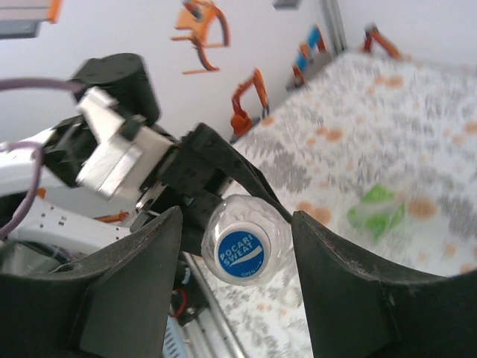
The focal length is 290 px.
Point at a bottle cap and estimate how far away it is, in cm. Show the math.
Location: (242, 247)
Endpoints: (242, 221), (242, 280)
Size in the image = 280 - 221 = 59 px
Physical size ~ 3.0 cm
Distance from the camera = focal length * physical size / size in the image = 290 * 3.0 / 59 = 14.7 cm
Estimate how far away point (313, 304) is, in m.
0.106
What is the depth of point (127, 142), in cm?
19.7
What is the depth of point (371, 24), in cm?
78.9
